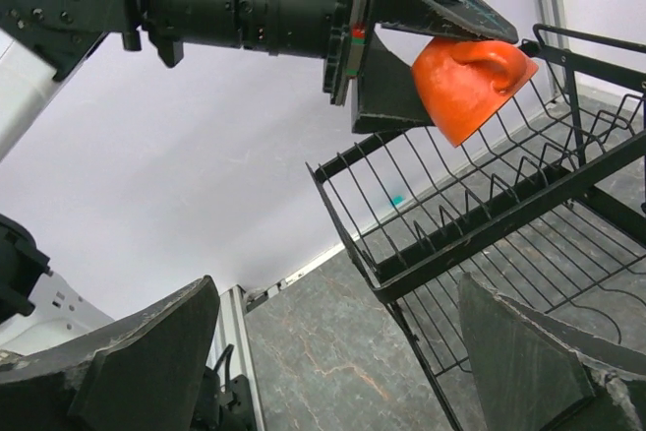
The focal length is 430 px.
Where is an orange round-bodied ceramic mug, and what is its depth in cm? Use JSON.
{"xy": [469, 80], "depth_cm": 23.3}
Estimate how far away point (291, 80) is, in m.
0.65
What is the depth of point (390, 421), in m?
0.50
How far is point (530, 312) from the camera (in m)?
0.11
